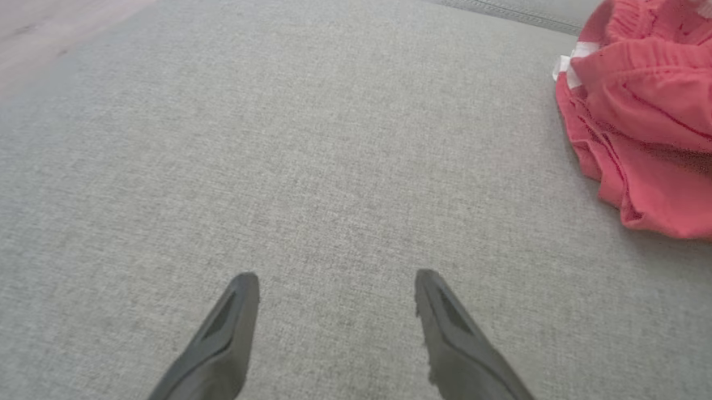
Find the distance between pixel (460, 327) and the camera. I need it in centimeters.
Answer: 8.2 cm.
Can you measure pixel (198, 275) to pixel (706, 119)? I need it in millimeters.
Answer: 212 mm.
